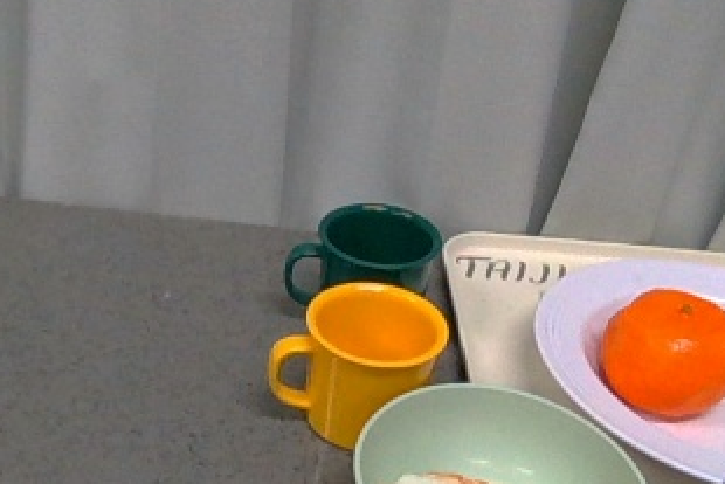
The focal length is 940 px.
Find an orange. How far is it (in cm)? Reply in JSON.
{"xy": [667, 354], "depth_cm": 51.4}
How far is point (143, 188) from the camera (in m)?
0.725
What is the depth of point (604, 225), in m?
0.678
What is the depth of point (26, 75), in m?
0.693
